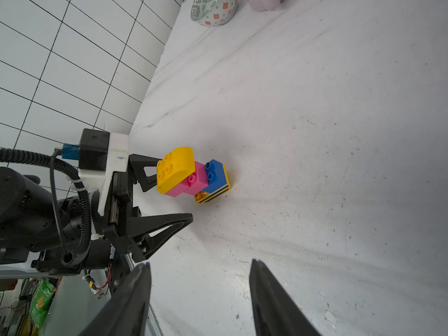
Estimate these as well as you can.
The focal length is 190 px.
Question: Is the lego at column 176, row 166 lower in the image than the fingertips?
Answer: No

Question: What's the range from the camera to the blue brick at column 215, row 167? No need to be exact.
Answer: 10 inches

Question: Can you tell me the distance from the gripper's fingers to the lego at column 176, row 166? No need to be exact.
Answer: 6 inches

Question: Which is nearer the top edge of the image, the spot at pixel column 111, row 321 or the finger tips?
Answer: The finger tips

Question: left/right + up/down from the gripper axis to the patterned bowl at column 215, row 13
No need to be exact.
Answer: Right: 1 inch; up: 6 inches

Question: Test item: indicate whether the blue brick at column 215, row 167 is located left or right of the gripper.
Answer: Right

